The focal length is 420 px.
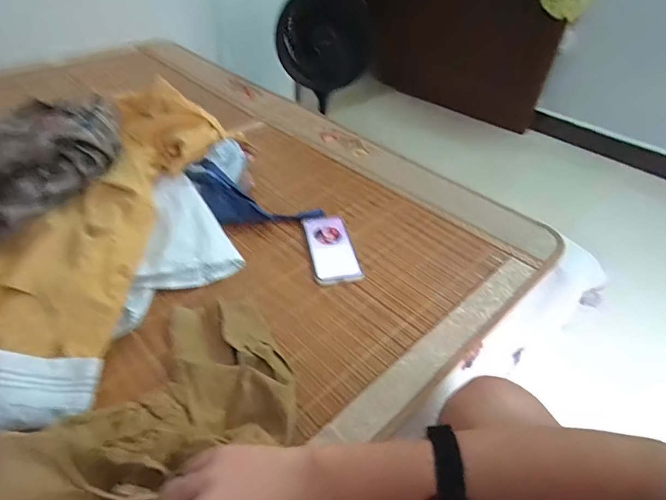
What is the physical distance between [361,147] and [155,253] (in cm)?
53.8

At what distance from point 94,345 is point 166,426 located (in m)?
0.16

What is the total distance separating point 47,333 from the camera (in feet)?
1.65

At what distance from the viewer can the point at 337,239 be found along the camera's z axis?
28.26 inches

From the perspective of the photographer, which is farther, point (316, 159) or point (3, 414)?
point (316, 159)

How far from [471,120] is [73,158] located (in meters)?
2.14

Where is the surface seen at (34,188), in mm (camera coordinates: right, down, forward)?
(-447, -92, 630)

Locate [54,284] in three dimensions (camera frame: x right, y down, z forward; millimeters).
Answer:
(-350, 43, 528)

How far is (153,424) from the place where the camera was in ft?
1.44

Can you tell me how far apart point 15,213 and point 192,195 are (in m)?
0.25

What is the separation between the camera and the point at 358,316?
1.991 ft

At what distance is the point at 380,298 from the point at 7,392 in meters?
0.47

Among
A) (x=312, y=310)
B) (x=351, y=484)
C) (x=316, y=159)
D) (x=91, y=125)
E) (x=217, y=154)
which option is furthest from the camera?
(x=316, y=159)

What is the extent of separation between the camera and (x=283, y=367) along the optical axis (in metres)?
0.51

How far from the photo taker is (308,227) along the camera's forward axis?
0.74 m

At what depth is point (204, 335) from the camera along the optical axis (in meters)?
0.54

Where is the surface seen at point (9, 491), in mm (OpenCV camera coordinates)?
(-270, 202, 351)

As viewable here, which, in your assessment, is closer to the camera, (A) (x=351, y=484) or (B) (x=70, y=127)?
(A) (x=351, y=484)

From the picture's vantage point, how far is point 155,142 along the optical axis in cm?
74.8

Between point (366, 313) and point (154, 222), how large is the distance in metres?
0.36

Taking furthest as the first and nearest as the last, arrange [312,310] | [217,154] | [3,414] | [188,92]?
1. [188,92]
2. [217,154]
3. [312,310]
4. [3,414]

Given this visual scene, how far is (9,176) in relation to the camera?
0.62m

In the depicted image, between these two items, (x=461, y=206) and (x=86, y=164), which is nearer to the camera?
(x=86, y=164)
